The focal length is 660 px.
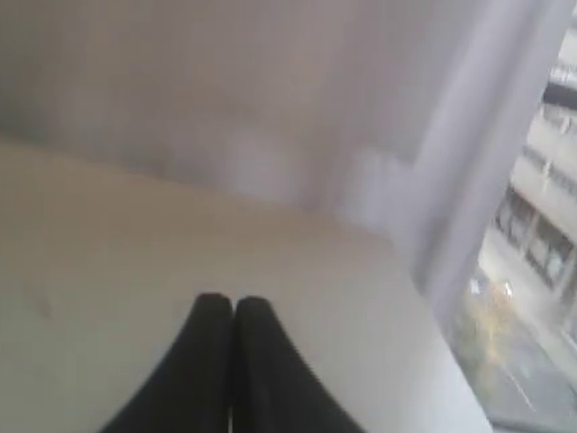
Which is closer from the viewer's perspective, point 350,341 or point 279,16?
point 350,341

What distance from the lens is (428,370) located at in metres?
0.545

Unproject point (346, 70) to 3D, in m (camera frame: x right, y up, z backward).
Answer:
(0.063, 0.158, -0.708)

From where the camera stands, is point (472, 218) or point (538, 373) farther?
point (538, 373)

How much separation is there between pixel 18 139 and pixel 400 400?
1.587 feet

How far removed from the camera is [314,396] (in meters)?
0.086

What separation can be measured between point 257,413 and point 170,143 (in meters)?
0.663

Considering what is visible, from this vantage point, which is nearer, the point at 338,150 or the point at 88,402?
the point at 88,402

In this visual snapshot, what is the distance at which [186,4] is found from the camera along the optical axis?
0.663 meters

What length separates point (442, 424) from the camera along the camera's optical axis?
0.489 metres

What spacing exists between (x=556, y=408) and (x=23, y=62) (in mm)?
1544

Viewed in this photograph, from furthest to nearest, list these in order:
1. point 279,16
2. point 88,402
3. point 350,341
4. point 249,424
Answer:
point 279,16 > point 350,341 > point 88,402 > point 249,424

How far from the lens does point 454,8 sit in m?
0.691

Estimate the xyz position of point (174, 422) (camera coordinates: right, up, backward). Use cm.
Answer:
(-1.3, -2.3, -7.7)

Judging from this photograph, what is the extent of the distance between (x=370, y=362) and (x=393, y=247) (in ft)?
0.753

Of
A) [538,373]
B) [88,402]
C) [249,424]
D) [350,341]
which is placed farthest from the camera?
[538,373]

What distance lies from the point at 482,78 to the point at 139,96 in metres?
0.375

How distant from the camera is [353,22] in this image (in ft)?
2.253

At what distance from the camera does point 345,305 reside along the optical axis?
0.606 m

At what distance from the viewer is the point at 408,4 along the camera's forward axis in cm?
68.5

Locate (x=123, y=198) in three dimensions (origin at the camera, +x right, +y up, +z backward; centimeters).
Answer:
(-17.7, 1.9, -69.6)

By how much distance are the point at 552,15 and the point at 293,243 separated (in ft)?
1.178

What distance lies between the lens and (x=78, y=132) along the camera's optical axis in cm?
71.1
